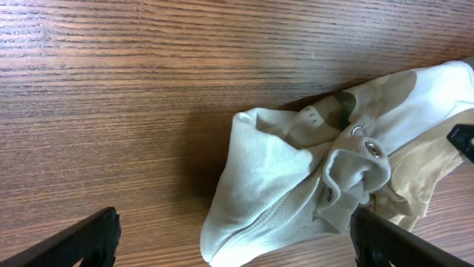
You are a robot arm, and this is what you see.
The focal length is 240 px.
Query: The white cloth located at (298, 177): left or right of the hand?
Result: right
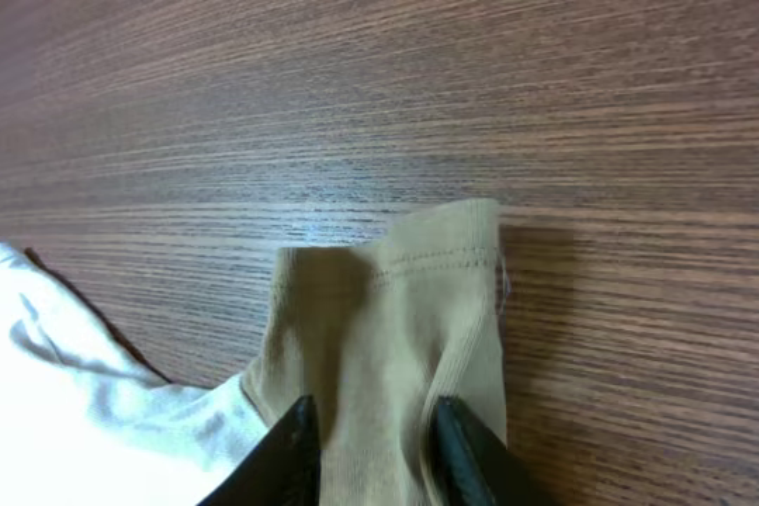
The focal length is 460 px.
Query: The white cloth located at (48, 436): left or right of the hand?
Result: left
